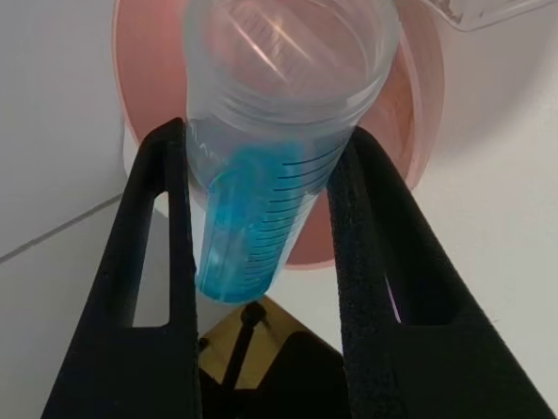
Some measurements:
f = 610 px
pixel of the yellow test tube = not in the image
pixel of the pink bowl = column 148, row 34
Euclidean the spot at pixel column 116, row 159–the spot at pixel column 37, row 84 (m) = 0.109
